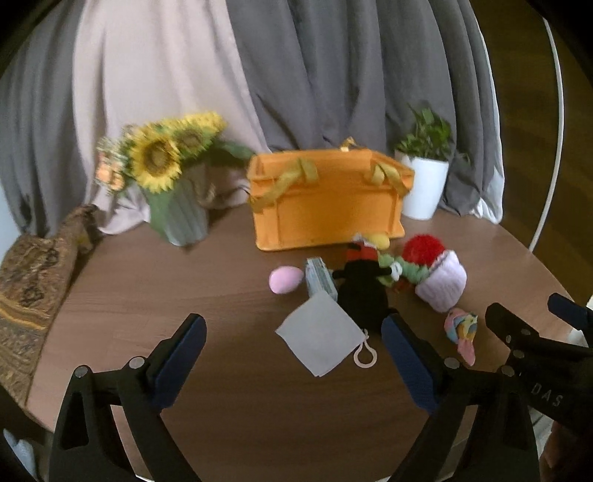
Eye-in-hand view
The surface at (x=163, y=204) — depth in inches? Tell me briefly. It's about 12.0 in away.
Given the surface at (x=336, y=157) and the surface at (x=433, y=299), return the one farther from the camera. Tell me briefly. I think the surface at (x=336, y=157).
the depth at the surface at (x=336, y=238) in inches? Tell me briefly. Close to 16.1 in.
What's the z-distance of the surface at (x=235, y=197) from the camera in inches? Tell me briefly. I'd say 23.2 in.
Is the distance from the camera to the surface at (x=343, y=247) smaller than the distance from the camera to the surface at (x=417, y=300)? no
